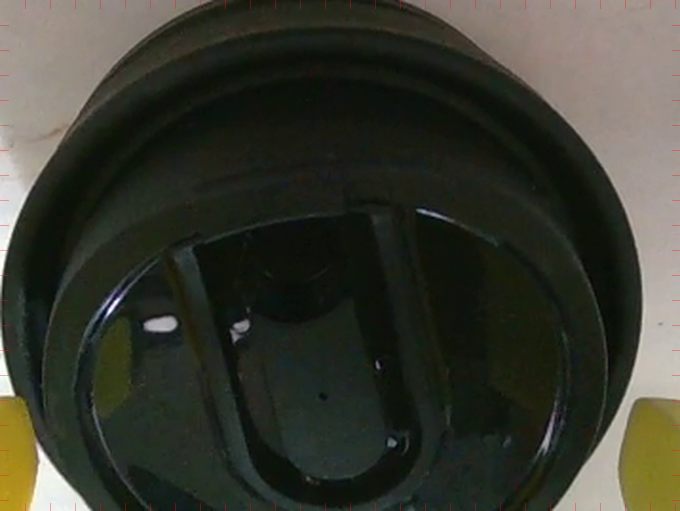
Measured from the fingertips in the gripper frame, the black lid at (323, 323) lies 0.0 inches left, 0.7 inches up and 0.1 inches forward.
